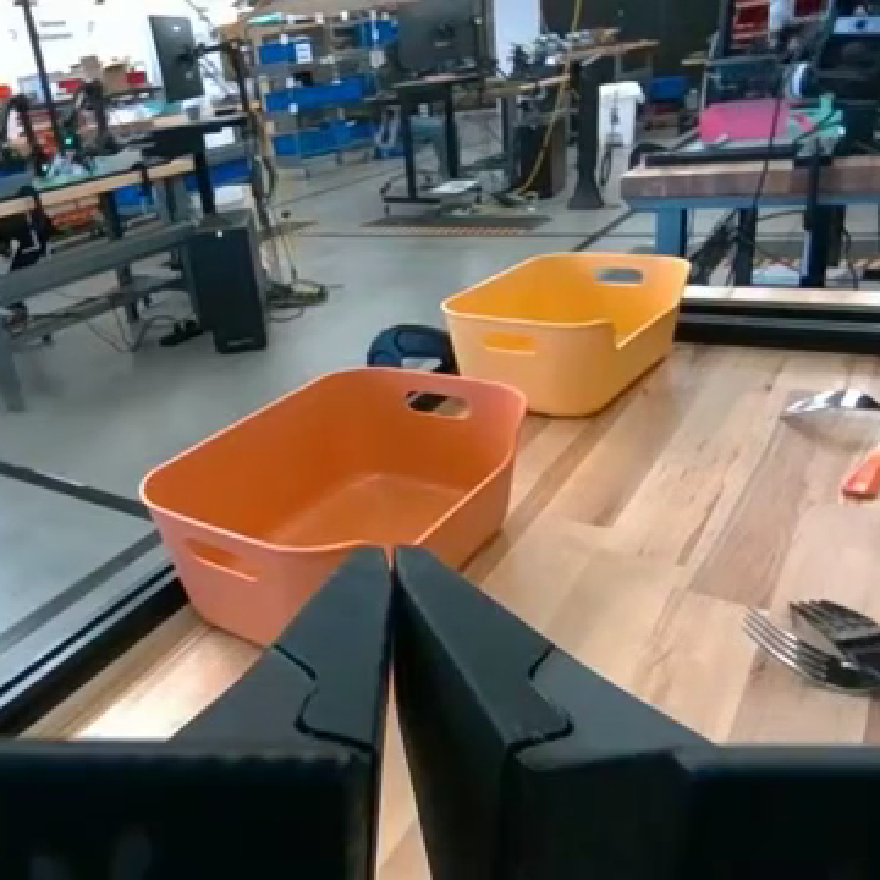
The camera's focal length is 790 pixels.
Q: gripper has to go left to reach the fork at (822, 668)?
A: no
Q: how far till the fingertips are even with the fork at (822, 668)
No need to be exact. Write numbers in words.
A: nineteen centimetres
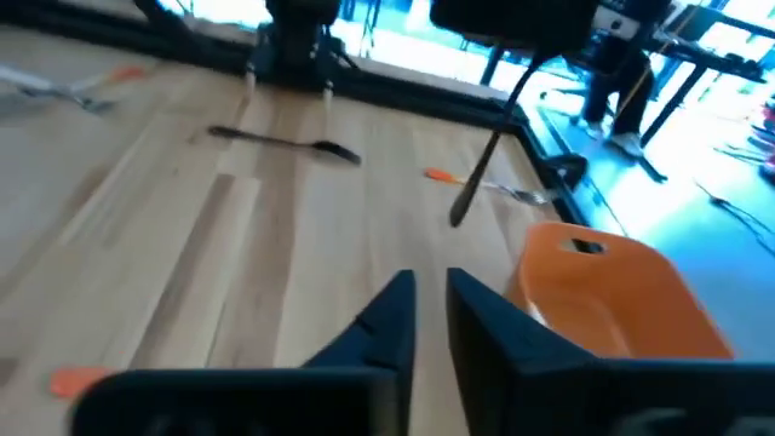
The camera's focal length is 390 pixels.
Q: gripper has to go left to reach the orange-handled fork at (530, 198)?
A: no
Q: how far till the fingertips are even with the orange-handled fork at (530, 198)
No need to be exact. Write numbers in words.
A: forty centimetres
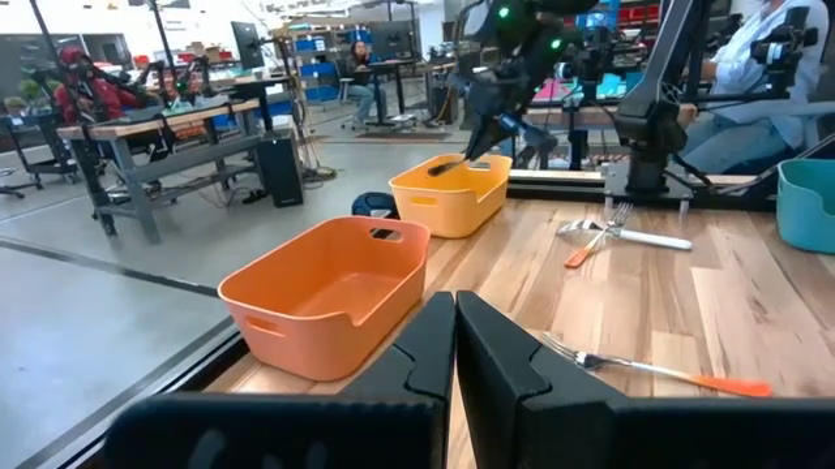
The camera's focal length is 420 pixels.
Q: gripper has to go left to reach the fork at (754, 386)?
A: no
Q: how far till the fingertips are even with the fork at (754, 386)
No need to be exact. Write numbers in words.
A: seventeen centimetres
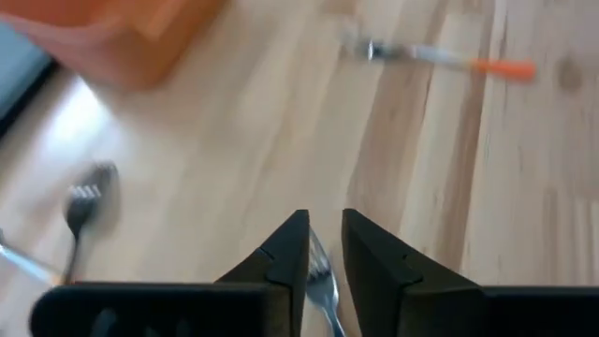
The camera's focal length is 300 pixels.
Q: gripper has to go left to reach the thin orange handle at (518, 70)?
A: no
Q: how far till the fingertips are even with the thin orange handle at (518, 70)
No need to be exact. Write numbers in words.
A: eighteen centimetres
